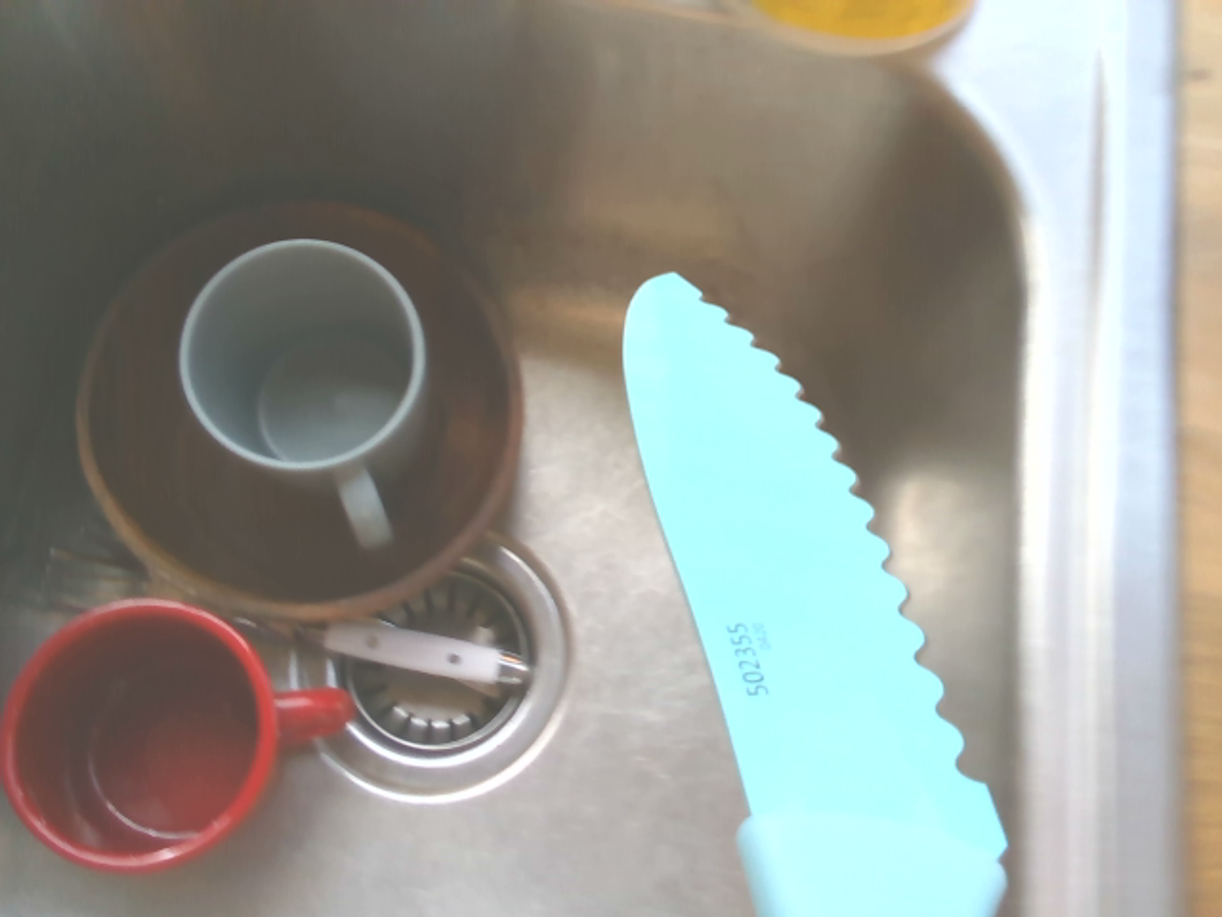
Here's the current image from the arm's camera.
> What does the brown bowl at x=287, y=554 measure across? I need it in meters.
I'd put it at 0.173 meters.
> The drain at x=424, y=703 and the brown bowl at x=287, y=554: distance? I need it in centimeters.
About 8.9 centimeters apart.
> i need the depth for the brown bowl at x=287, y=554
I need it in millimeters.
Maybe 478 millimeters.
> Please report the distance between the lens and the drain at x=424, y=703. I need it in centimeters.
It's roughly 50.5 centimeters from the lens.
